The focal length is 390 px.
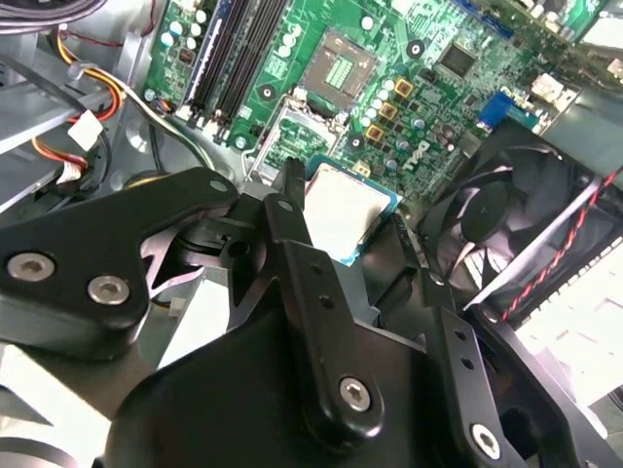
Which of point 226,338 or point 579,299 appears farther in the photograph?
point 579,299

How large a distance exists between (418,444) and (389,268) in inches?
2.74

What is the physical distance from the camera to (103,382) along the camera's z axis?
0.06 meters

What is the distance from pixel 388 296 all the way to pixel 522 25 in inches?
6.99

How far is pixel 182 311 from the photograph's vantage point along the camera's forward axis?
0.695ft

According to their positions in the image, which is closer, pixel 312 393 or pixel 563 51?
pixel 312 393

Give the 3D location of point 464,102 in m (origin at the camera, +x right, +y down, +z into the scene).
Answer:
(0.111, -0.093, 0.276)

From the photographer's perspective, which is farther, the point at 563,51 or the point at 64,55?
the point at 64,55

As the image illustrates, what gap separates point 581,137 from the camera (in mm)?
216

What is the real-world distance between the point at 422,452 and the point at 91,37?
0.32m

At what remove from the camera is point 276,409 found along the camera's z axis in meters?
0.06

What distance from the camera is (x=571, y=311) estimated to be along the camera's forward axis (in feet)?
0.56

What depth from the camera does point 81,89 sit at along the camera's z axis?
26.3cm

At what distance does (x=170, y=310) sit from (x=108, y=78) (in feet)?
0.54

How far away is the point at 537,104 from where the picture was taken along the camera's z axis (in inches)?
10.39

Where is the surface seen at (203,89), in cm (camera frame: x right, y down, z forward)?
(-7.4, -9.9, 26.6)

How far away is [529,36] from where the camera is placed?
8.49 inches

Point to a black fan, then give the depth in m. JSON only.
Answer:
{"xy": [506, 214], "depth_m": 0.198}
